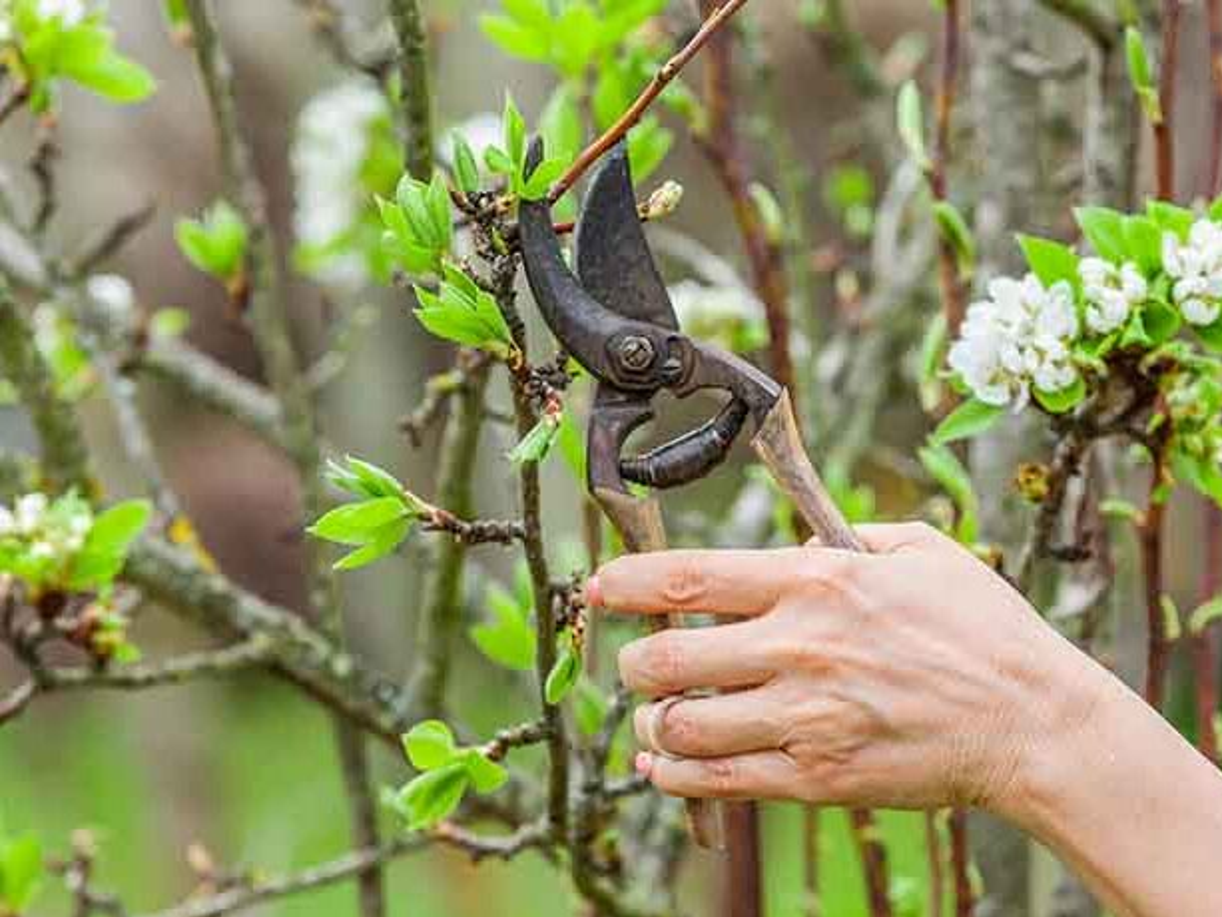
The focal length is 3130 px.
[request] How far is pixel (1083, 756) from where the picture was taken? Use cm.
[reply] 86.4 cm.
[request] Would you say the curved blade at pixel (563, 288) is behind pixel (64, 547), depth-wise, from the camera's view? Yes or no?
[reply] No.
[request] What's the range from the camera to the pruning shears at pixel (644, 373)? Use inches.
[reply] 35.2 in.
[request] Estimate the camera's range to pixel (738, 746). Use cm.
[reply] 86.1 cm.
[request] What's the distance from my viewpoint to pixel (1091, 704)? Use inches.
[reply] 34.0 in.
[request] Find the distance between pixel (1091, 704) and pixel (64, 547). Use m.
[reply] 0.385 m.
